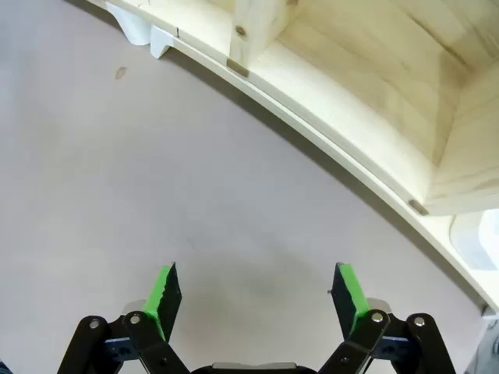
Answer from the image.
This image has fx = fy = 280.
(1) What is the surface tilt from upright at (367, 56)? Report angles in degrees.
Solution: Approx. 89 deg.
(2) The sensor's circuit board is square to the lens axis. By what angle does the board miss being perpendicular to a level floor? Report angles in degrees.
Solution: Approx. 78 deg.
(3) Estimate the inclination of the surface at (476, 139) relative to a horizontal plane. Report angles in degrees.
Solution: Approx. 90 deg.
